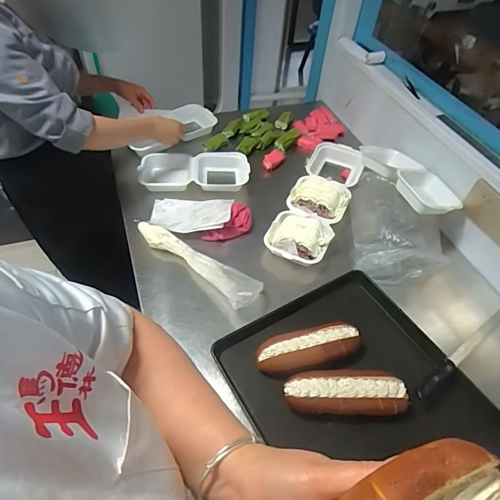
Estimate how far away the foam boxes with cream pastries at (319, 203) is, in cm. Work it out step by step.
Endpoints: (343, 144), (286, 259)
Real size: about 32.9 cm
Size in pixels = sqrt((343 - 286)^2 + (259 - 144)^2) = 128 px
Focal length: about 380 px
Depth = focal length * real size / size in pixels = 380 * 32.9 / 128 = 97.7 cm
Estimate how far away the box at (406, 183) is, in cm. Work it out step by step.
Endpoints: (369, 145), (446, 213)
Real size: about 25.5 cm
Size in pixels = sqrt((446 - 369)^2 + (213 - 145)^2) = 103 px
Depth = focal length * real size / size in pixels = 380 * 25.5 / 103 = 94.1 cm
